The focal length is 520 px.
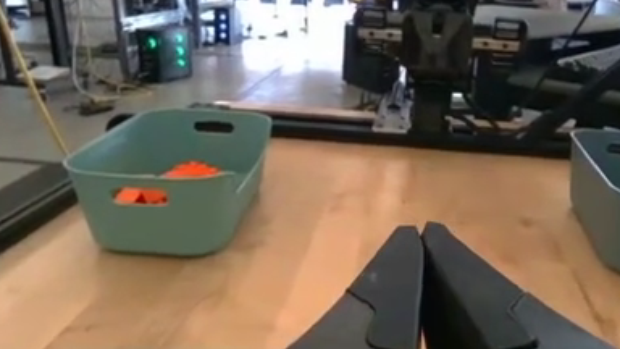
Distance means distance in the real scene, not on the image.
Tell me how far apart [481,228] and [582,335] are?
0.475 m

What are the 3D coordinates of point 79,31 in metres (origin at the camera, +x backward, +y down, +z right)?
(-4.927, -1.292, -2.057)

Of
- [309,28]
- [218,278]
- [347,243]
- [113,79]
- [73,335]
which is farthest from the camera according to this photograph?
[309,28]

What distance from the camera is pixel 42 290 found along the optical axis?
0.418 m

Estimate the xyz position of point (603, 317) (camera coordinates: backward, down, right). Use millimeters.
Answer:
(-374, 109, 222)

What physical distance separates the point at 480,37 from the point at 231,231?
339 mm

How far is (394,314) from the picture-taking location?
6.8 cm

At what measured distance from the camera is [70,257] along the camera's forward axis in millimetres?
465

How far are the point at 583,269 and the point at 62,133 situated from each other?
142.11 inches

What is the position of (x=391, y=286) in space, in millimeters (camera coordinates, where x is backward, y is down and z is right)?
(-76, 16, 12)

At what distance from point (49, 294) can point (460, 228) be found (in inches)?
14.21

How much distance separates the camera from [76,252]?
1.544 feet

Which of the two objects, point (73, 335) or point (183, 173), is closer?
point (73, 335)

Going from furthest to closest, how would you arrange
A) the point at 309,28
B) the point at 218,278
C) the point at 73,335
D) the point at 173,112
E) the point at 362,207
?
the point at 309,28
the point at 173,112
the point at 362,207
the point at 218,278
the point at 73,335

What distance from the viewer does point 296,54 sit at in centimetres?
547.3

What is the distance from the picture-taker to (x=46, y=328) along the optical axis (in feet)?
1.225

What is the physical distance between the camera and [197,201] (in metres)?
0.437

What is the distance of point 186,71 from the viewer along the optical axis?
16.822ft

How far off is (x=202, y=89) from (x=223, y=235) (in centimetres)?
415.7

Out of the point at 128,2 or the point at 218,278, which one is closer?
the point at 218,278

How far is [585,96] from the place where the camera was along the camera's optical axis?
677 mm

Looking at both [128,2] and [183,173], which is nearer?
[183,173]

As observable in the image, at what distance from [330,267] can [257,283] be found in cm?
6.3
